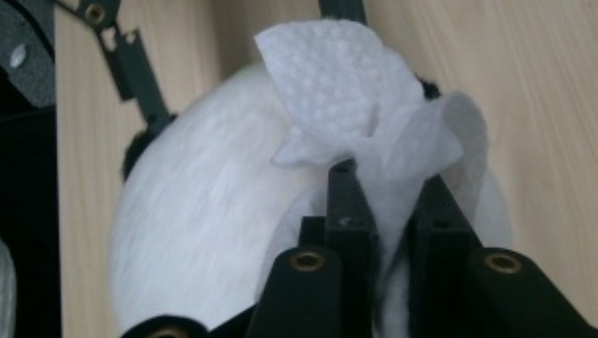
Prompt: The white embossed wipe located at column 353, row 93 is how far from the camera?
Response: 11 cm

Prompt: If you measured straight from the white fur located at column 205, row 221 to the white embossed wipe located at column 353, row 93 with a ruler, what would you get?
Response: 6 cm

Prompt: Which has more distance from the camera: the point at column 105, row 171 or the white fur located at column 205, row 221?
Response: the point at column 105, row 171

Prompt: Depth reading at the point at column 183, row 211?
Response: 13 cm

Prompt: distance camera the point at column 445, row 276
Response: 7 cm

